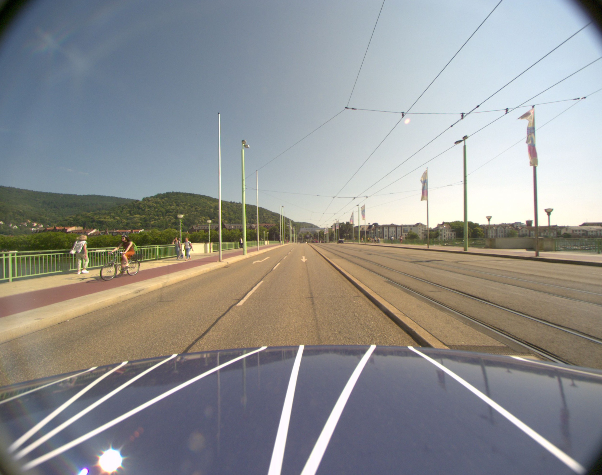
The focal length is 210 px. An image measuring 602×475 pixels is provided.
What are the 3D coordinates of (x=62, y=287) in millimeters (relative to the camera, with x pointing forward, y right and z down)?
(7163, -8133, 1617)

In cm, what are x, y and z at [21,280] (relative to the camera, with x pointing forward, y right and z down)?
(762, -1011, 147)

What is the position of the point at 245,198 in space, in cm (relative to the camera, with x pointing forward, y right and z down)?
(2004, -539, -393)

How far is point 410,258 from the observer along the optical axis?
14.9 metres

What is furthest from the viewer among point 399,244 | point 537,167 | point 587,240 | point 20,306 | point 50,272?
point 399,244

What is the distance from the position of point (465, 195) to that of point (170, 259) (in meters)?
26.2

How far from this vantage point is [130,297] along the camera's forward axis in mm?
6020

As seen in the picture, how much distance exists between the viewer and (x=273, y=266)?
43.1 ft

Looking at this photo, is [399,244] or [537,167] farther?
[399,244]

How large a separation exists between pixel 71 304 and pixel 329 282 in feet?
23.9

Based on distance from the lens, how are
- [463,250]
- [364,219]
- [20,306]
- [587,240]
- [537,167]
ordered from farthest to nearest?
[364,219], [463,250], [587,240], [537,167], [20,306]

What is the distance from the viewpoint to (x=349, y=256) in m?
17.6

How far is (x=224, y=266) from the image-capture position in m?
13.2

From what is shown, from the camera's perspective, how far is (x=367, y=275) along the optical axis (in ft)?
28.6

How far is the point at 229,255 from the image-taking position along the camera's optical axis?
19844mm

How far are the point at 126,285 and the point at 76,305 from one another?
7.49 feet

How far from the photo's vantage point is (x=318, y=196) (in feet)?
65.2

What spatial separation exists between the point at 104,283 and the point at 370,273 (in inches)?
403

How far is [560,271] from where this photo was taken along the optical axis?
9604 millimetres

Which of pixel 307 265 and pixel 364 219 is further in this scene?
pixel 364 219

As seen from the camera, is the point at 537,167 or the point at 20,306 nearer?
the point at 20,306

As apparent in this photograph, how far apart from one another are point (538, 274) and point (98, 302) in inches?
618

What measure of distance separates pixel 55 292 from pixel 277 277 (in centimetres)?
705
